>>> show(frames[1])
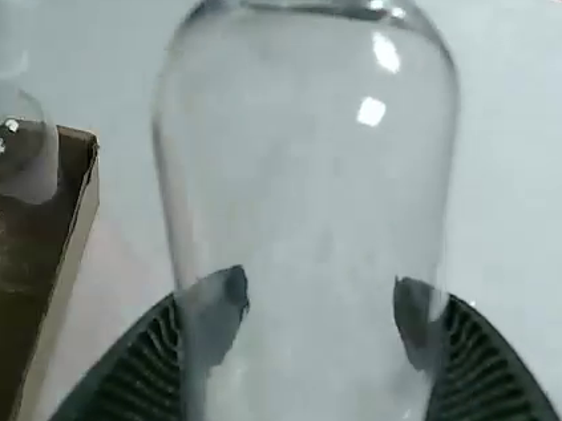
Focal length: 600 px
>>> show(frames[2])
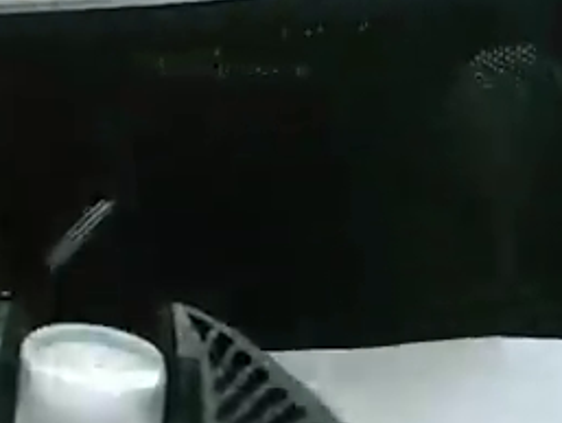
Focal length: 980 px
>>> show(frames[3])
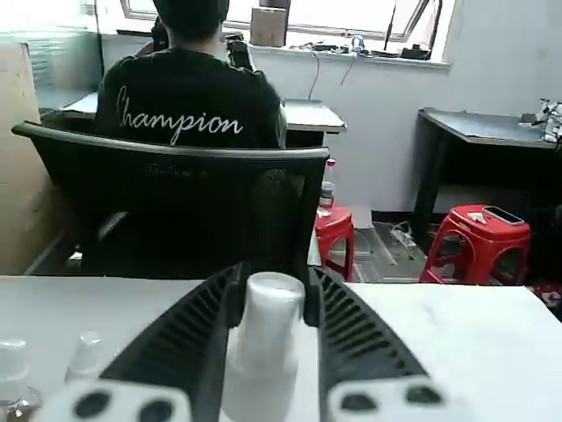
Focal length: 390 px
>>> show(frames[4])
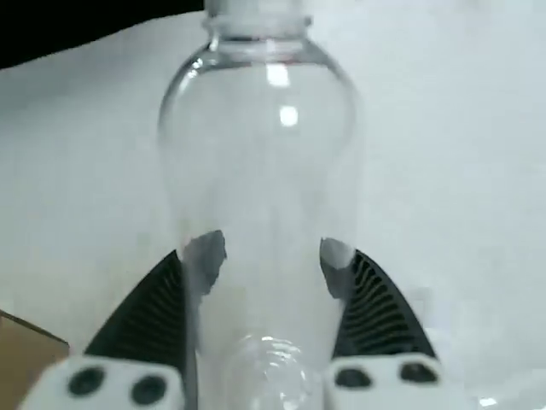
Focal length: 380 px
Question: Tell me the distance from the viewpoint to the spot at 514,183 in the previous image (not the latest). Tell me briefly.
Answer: 2062 mm, roughly.

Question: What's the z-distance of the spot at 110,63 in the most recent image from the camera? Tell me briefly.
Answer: 315 mm, roughly.

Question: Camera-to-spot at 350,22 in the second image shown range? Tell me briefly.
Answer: Roughly 491 mm from the viewpoint.

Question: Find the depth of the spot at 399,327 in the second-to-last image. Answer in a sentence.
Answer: The spot at 399,327 in the second-to-last image sits about 526 mm away.

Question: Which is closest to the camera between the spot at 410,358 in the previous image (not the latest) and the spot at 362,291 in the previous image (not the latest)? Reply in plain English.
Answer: The spot at 410,358 in the previous image (not the latest), I think.

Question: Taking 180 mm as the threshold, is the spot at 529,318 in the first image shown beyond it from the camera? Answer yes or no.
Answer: Yes.

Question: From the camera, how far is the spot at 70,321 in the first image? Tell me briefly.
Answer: I'd estimate 259 mm.

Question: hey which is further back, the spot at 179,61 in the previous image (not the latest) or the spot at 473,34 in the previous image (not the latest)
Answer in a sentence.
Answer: The spot at 473,34 in the previous image (not the latest) is more distant.

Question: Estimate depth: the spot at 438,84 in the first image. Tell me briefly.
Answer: 335 mm, roughly.

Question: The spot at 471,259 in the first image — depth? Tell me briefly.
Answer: Its depth is about 301 mm.

